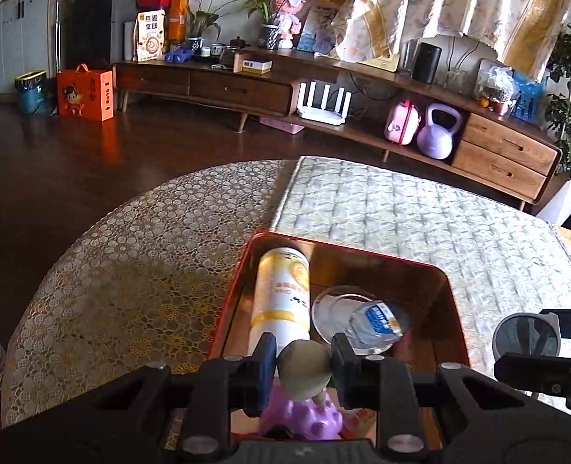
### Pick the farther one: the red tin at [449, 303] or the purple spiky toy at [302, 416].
The red tin lies farther out.

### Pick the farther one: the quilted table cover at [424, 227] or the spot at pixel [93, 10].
The spot at pixel [93, 10] lies farther out.

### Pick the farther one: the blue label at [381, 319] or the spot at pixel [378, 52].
The spot at pixel [378, 52] lies farther out.

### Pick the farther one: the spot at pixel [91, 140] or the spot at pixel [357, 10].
The spot at pixel [91, 140] lies farther out.

